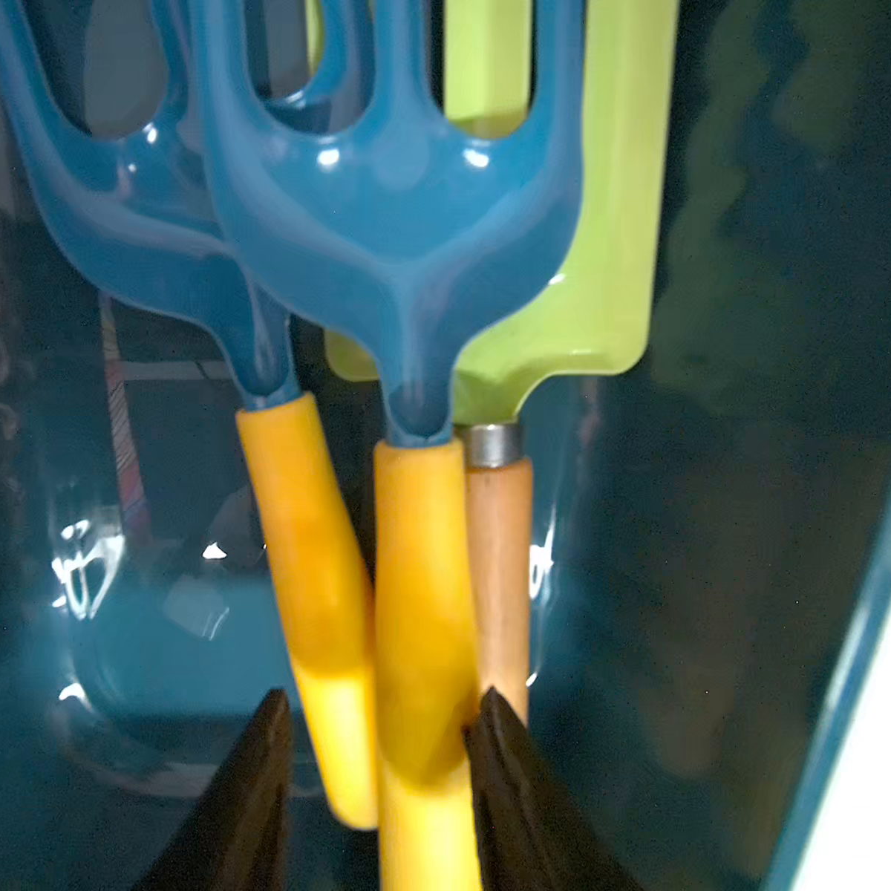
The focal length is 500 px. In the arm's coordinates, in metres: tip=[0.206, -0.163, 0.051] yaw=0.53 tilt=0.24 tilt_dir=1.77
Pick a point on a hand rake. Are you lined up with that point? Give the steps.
Hand rake: at (397, 253)
Going straight down, the gripper lands at: (378, 718)
Error right in the image ≈ 0.004 m
Error up in the image ≈ 0.081 m
Image right, in the arm's axes = (cos(yaw), sin(yaw)) = (cos(0.53), sin(0.53)) = (0.863, 0.506)
Image up, in the arm's axes = (-sin(yaw), cos(yaw)) = (-0.506, 0.863)
Move = error right · image right + error up · image up = 0.004 · (0.863, 0.506) + 0.081 · (-0.506, 0.863) = (-0.038, 0.072) m
New position = tip + move = (0.206, -0.163) + (-0.038, 0.072) = (0.168, -0.091) m
Length of the move = √((-0.038)² + 0.072²) = 0.081 m
Lined up (within 0.02 m)? 0.081 ≥ 0.02, so no
